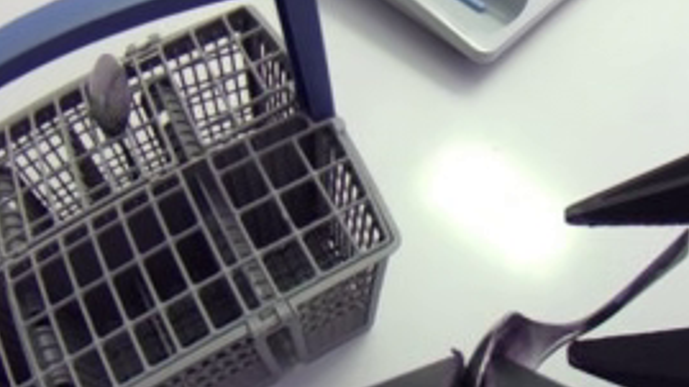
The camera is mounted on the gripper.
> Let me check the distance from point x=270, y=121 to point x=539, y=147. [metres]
Just about 0.218 m.
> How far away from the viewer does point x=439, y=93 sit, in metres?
Approximately 0.405 m.
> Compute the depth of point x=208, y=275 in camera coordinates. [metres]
Roughly 0.223 m from the viewpoint.
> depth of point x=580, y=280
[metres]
Around 0.339 m.
